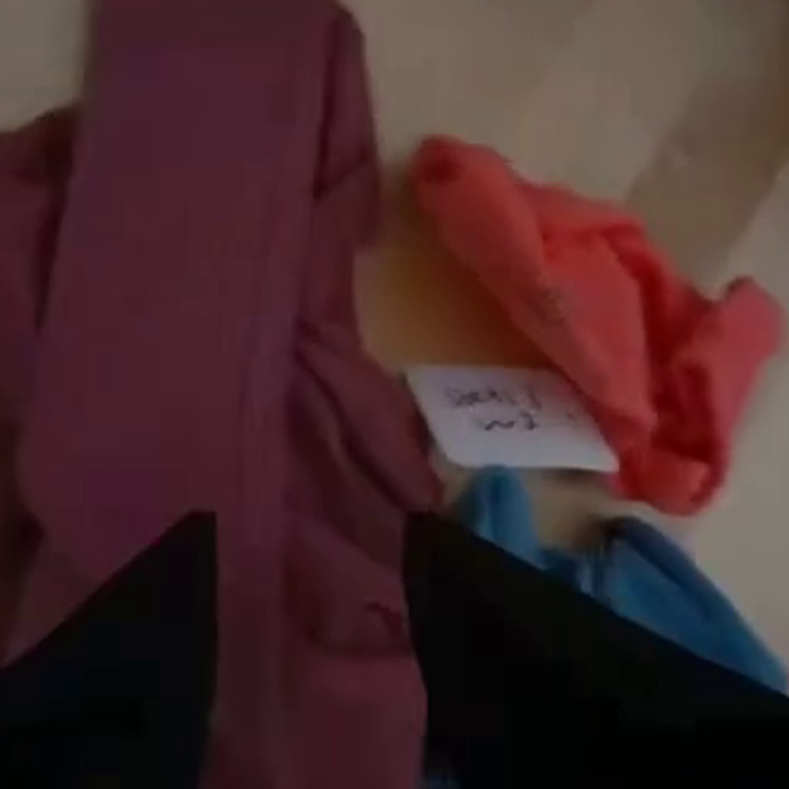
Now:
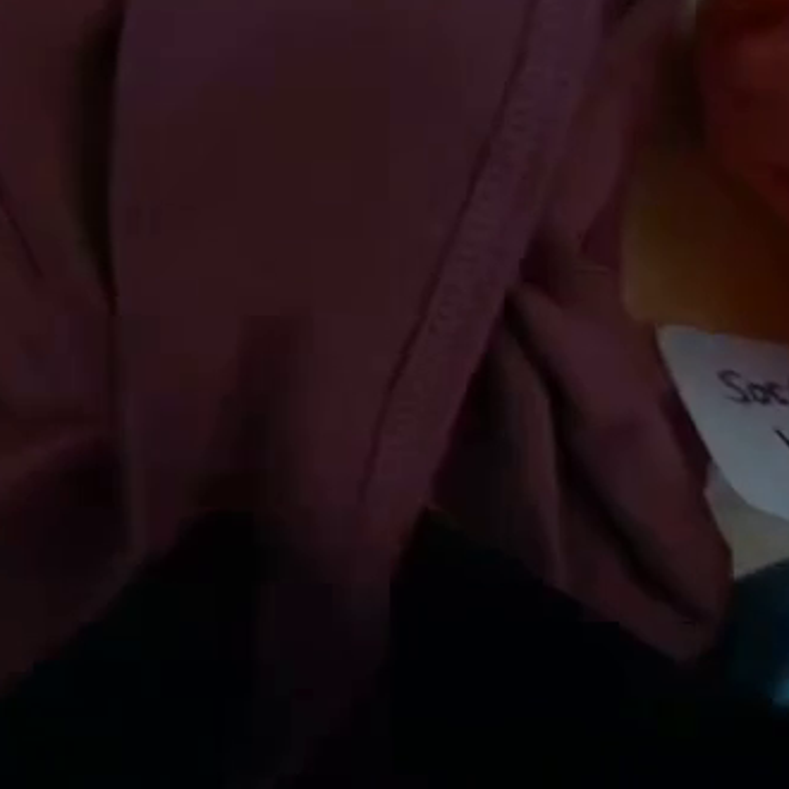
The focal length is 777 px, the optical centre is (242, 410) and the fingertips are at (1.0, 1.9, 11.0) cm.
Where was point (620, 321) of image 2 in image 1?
[356, 357]
